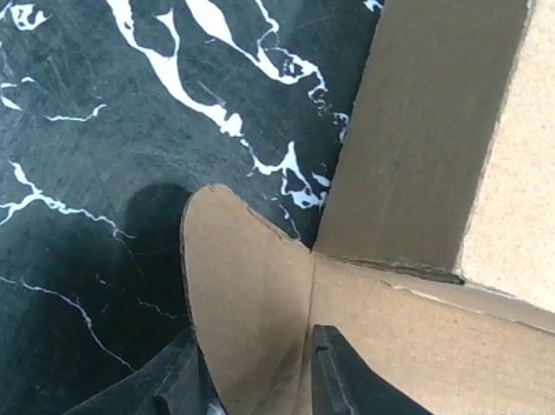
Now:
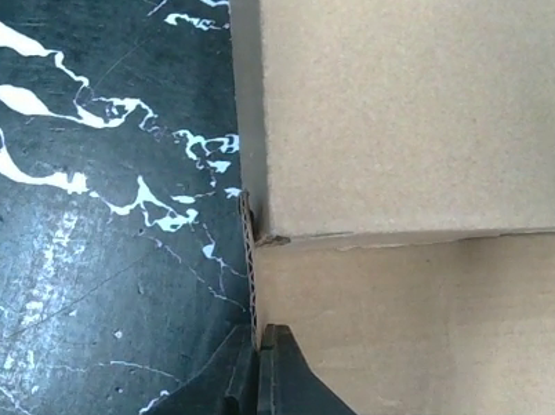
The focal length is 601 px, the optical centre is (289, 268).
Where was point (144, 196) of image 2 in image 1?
[289, 163]
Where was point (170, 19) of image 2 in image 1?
[369, 4]
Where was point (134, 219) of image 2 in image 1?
[272, 182]
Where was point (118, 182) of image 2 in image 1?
[270, 140]
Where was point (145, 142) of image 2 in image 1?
[308, 111]
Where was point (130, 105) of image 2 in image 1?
[307, 69]
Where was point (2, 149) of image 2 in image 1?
[172, 58]
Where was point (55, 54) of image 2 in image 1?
out of view
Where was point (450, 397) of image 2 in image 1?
out of view
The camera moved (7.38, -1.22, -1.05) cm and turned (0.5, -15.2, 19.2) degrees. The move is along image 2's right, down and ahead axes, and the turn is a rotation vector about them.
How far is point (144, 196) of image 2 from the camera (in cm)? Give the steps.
Match in image 1: (289, 163)
Lens distortion: small
Corrected for the turn = (289, 163) rotated by (-0.5, 15.2, -19.2) degrees = (414, 144)
Shift in x = 414 - 144 = 270 px
Pixels from centre = 414 - 289 = 125 px
Depth = (focal length * move right - pixels from centre * move ahead) / shift = (601 * 7.38 - 125 * (-1.05)) / 270 = (4435.38 - (-131.25)) / 270 = 4566.63 / 270 = 16.9 cm
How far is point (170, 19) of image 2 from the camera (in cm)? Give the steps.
Match in image 1: (369, 4)
Lens distortion: small
Corrected for the turn = (369, 4) rotated by (-0.5, 15.2, -19.2) degrees = (439, -43)
Shift in x = 439 - 170 = 269 px
Pixels from centre = 439 - 289 = 150 px
Depth = (focal length * move right - pixels from centre * move ahead) / shift = (601 * 7.38 - 150 * (-1.05)) / 269 = (4435.38 - (-157.5)) / 269 = 4592.88 / 269 = 17.1 cm
